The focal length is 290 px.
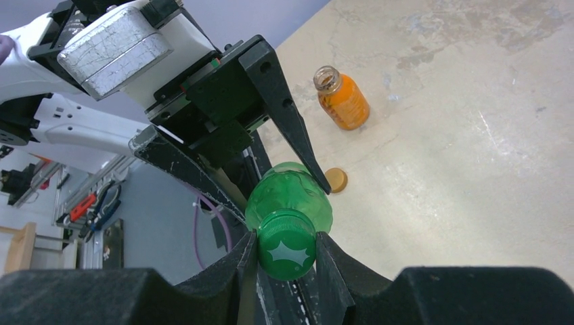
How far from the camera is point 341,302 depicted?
0.214 ft

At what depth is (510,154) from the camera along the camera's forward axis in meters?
0.366

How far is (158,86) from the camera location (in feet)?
0.600

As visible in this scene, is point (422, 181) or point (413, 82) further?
point (413, 82)

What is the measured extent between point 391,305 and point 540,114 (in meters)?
0.446

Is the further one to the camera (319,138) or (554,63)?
(319,138)

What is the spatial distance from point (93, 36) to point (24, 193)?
169.8 centimetres

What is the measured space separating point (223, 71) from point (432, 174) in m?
0.335

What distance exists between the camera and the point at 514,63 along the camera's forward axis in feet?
1.320

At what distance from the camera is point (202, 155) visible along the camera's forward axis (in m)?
0.237

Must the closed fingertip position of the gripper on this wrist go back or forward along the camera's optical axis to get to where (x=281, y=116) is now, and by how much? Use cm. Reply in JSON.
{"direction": "forward", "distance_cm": 6.2}

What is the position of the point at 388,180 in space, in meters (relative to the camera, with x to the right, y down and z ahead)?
(0.144, 0.021, 0.439)

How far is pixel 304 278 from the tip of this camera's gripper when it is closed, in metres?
0.335

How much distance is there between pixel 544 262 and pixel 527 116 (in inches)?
7.03

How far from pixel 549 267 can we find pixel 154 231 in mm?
709

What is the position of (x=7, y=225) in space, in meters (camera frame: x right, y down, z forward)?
(-2.140, 0.448, 2.183)

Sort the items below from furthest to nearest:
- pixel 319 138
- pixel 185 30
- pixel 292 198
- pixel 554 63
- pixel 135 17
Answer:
1. pixel 319 138
2. pixel 554 63
3. pixel 292 198
4. pixel 185 30
5. pixel 135 17

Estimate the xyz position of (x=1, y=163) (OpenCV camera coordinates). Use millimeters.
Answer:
(-1363, -12, 1361)

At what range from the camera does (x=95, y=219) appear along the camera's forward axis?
813 mm

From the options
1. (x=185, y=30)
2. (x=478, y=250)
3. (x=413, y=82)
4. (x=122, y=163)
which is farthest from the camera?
(x=122, y=163)

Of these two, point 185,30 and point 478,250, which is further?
point 478,250

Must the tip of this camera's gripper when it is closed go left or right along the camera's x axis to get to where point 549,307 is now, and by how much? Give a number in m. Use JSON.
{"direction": "right", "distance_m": 0.030}

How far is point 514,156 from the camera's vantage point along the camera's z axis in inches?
14.26

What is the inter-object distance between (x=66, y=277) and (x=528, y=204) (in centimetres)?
42.9

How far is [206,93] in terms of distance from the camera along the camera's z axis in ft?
0.624

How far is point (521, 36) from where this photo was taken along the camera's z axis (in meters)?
0.410

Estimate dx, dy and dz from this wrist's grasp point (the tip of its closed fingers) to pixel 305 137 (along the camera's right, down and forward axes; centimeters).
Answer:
(1.2, -5.8, 7.3)
